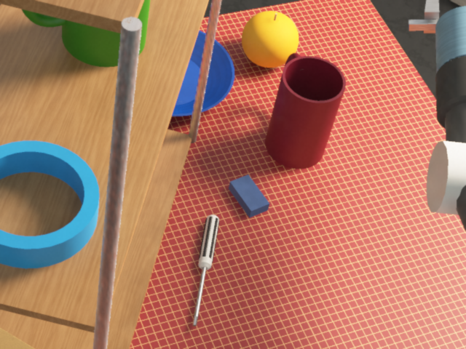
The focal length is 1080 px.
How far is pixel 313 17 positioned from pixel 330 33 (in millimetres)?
33

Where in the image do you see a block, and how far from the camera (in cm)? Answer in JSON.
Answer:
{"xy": [248, 195], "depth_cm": 118.1}

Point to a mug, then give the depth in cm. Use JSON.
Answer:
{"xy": [301, 116], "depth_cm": 116.5}

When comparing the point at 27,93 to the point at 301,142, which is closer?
the point at 27,93

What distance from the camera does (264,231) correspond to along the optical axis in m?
1.169

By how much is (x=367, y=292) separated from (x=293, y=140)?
7.40 inches

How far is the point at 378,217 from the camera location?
3.952 feet

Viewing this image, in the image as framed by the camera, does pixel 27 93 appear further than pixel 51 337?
No

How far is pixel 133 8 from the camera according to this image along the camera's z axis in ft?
1.709

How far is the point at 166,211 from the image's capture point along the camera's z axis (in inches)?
45.56

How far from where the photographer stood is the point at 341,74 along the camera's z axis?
1.177m

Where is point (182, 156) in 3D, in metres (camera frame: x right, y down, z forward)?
(-0.057, -0.020, 1.208)

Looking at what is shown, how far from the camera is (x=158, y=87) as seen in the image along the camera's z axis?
88.0 cm

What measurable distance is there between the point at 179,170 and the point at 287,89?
0.151 metres

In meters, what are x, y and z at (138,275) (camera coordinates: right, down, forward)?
(-0.096, 0.103, 1.101)

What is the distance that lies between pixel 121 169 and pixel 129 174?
8.94 inches

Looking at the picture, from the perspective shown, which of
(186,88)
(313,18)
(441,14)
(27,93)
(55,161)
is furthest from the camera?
(441,14)

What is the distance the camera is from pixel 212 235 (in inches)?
44.85

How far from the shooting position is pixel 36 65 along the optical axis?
876 millimetres
